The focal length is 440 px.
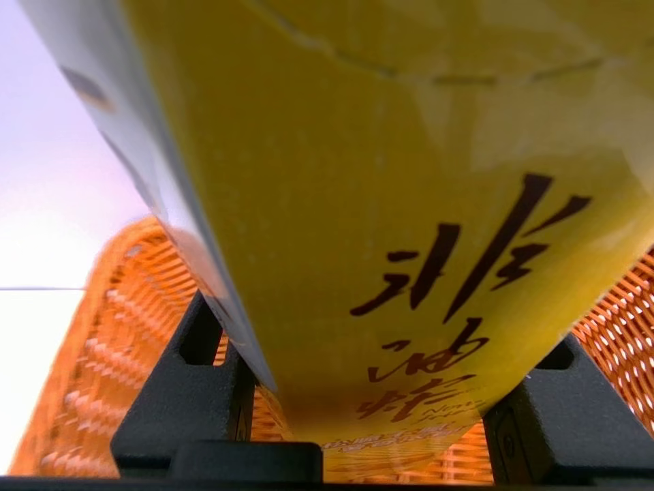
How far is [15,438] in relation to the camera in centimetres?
26.7

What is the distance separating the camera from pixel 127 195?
0.799ft

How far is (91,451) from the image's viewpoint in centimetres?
19.6

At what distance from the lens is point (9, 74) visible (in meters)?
0.184

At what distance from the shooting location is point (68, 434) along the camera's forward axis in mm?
187

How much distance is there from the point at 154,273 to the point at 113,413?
0.075 meters

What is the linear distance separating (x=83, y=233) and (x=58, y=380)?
4.45 inches

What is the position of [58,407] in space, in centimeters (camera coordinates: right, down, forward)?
(-11.3, 6.8, 18.3)

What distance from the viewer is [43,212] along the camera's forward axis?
0.844 feet

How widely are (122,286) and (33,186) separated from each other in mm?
80

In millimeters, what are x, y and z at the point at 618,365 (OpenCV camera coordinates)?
(147, 60, 222)

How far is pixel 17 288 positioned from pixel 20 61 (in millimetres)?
217

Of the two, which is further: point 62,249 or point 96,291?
point 62,249

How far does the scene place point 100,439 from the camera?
0.202 metres

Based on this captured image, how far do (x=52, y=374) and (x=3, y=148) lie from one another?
4.60 inches

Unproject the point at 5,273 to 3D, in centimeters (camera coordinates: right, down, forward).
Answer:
(-23.4, 2.1, 31.4)

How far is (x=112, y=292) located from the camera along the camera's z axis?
0.217 meters

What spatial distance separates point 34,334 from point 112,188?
15.0cm

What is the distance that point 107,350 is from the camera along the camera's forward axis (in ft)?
0.694
